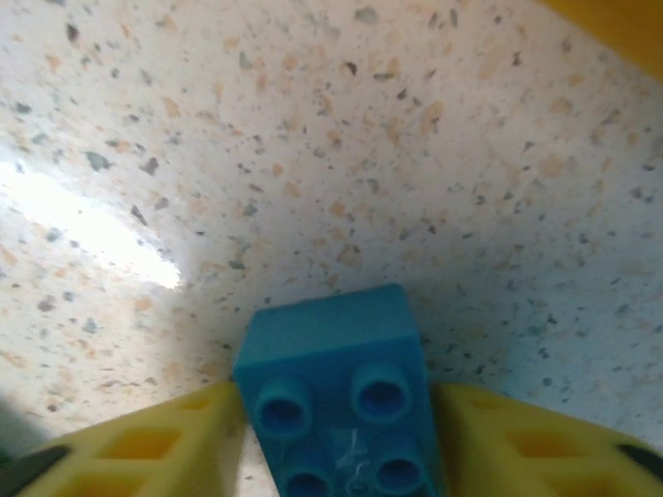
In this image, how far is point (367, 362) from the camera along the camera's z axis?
2.62 inches

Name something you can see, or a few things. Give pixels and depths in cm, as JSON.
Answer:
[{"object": "blue lego", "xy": [337, 384], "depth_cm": 6.9}, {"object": "yellow bin", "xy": [611, 25], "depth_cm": 6.4}]

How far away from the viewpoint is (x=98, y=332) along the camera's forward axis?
0.286 feet

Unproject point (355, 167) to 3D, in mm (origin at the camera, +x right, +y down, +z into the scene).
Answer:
(4, -16, 74)

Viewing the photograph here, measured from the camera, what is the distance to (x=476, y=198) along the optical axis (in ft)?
0.250

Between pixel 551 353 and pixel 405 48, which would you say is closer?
pixel 405 48

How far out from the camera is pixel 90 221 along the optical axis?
0.258 feet

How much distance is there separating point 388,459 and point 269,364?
0.083 feet

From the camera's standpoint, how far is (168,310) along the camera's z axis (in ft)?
0.279

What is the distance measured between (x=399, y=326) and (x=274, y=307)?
0.093ft

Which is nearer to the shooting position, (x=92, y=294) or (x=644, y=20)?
(x=644, y=20)

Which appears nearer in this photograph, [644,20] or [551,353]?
[644,20]

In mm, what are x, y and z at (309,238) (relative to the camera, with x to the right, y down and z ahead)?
(-5, -3, 79)

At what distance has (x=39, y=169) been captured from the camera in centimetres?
7.5

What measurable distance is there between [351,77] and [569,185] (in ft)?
0.147

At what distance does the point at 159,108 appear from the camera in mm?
71

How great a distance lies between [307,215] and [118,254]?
3.9cm

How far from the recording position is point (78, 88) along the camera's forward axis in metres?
0.070
